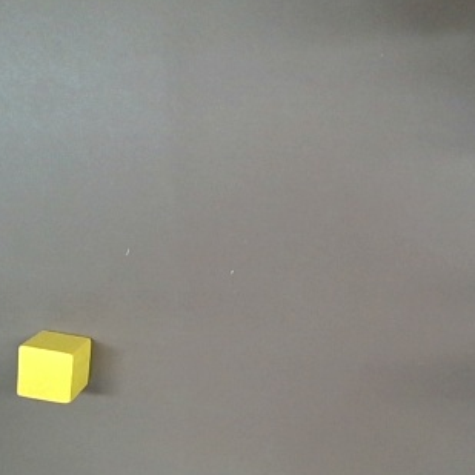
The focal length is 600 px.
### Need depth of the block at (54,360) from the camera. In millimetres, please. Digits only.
529

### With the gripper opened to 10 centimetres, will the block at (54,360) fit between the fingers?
yes

